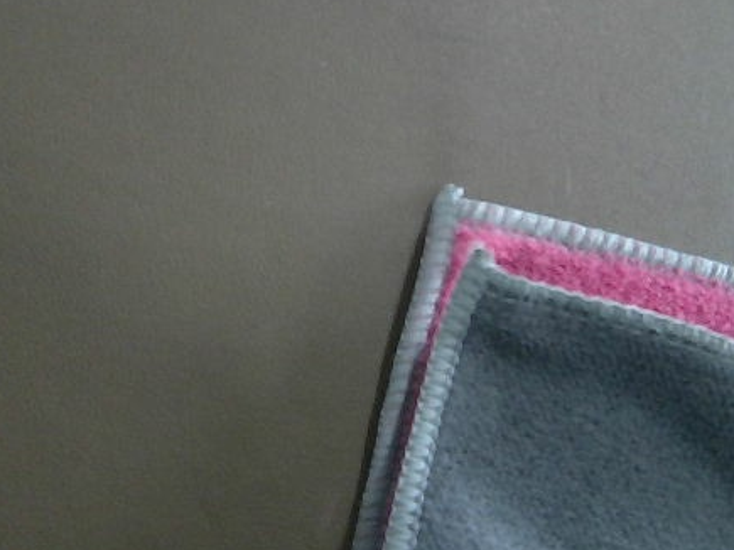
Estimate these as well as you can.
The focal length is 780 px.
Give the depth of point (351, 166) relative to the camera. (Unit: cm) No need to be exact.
18 centimeters
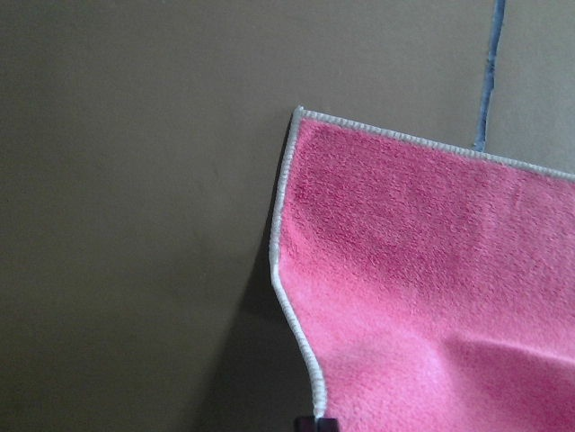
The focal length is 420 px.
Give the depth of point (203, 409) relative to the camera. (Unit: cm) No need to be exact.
24 centimeters
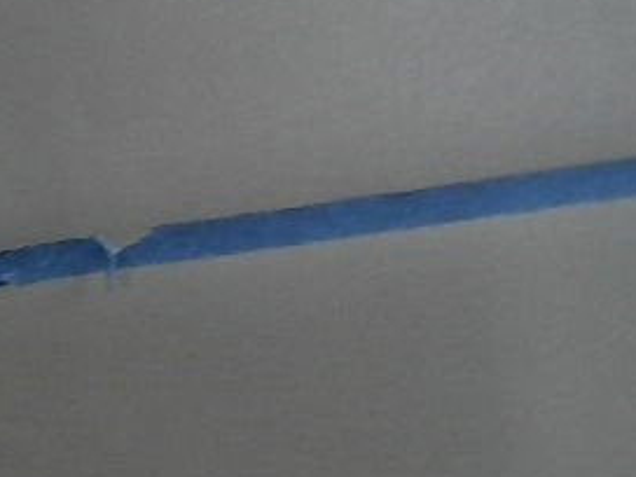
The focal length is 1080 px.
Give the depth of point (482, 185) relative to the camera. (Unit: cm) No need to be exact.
28 centimeters
